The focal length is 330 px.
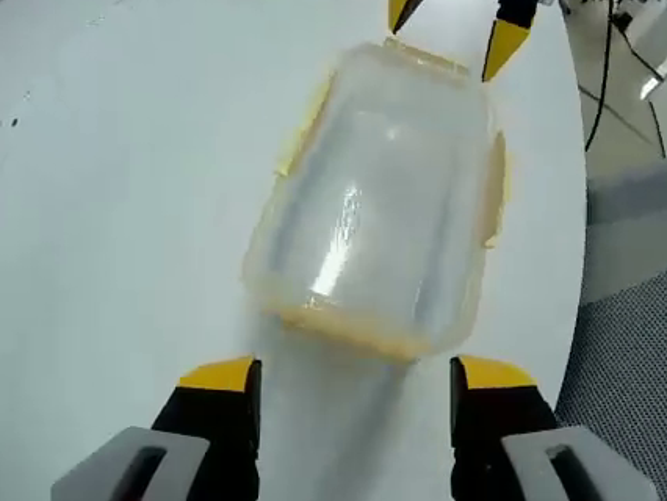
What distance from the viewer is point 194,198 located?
220 millimetres

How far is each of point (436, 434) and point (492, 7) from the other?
512 millimetres

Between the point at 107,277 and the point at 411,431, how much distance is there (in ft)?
0.757

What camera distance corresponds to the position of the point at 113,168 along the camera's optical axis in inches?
8.68

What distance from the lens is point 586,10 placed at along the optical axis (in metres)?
1.690

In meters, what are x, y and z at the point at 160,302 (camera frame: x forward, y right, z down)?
(0.199, -0.116, 0.038)

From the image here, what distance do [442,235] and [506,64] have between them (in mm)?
240

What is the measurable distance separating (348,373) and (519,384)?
12.9cm

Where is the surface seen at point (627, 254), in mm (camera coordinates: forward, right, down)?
(221, 273, 15)

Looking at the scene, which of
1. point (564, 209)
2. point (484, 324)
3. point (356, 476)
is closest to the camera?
point (356, 476)

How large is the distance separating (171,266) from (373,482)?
0.636ft

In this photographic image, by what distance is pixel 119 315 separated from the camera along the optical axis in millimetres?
193

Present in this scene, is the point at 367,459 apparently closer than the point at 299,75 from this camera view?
Yes

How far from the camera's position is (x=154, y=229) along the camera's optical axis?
0.212m

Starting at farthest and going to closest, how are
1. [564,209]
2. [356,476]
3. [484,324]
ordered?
[564,209]
[484,324]
[356,476]

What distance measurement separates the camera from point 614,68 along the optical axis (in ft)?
4.993

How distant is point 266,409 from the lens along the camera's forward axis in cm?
18.8

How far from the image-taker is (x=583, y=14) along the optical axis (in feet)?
5.409

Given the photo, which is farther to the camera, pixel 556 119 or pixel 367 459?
pixel 556 119

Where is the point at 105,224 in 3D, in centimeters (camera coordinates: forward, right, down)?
(20.8, -17.4, -1.3)

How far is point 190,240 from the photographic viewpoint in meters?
0.212

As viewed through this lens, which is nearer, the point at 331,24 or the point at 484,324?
the point at 484,324

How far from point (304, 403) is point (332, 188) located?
0.146 metres
